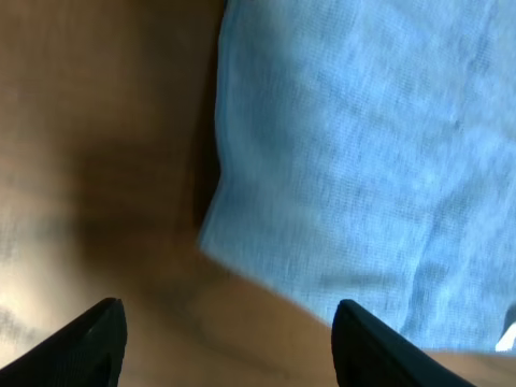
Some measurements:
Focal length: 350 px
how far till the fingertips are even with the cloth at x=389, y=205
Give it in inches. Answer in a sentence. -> Moving straight along its axis, the tool tip reaches the level of the cloth at x=389, y=205 after 4 in.
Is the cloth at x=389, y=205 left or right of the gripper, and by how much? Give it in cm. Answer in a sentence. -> The lateral move that lines the hand up with the cloth at x=389, y=205 is 9 cm to the right.
